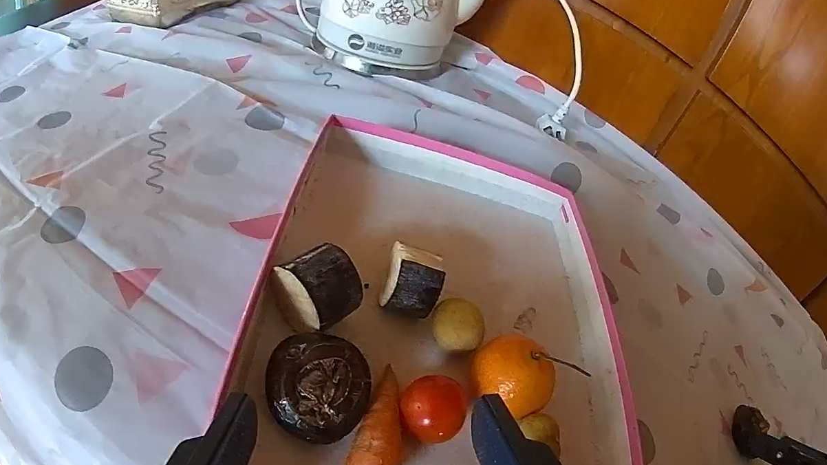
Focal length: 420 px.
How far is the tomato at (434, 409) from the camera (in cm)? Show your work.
Actual size: about 2.8 cm
Edges: (434, 375), (434, 444)
Size in pixels = 444 - 375 = 69 px
Distance from the camera = focal length * actual size / size in pixels = 420 * 2.8 / 69 = 17.0 cm
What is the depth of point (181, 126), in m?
0.278
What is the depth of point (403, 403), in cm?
16.5
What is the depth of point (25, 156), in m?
0.226
